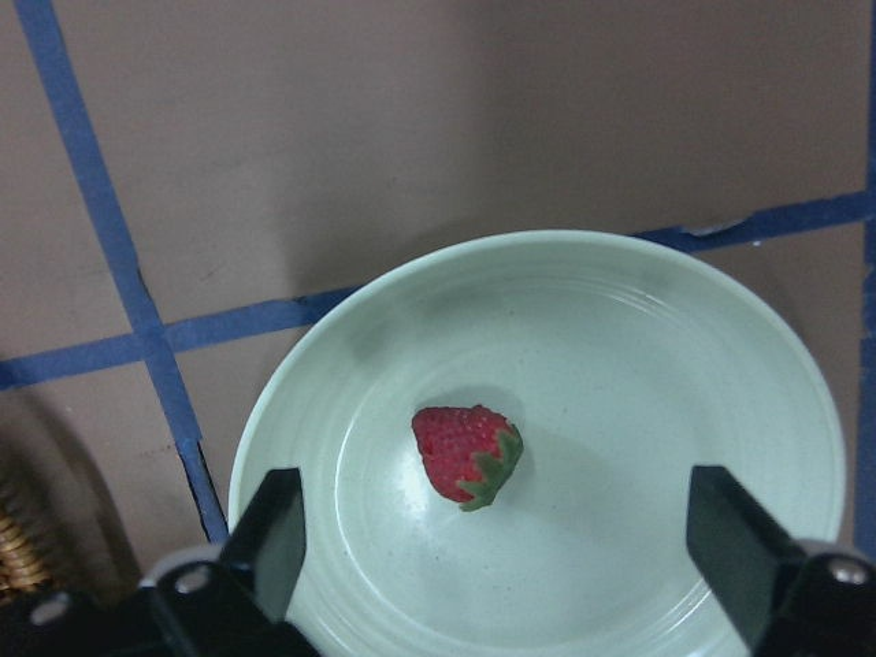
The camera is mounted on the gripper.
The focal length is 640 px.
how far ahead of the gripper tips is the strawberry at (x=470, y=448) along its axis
1.2 inches.
